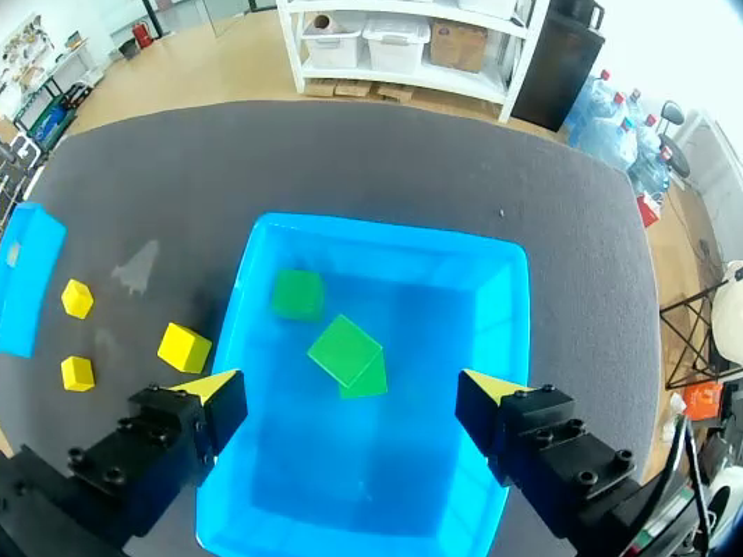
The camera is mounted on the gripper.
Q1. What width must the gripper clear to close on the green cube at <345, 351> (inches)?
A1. 1.1 in.

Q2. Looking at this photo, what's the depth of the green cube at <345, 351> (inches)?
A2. 5.9 in.

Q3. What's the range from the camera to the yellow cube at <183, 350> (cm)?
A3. 18.8 cm.

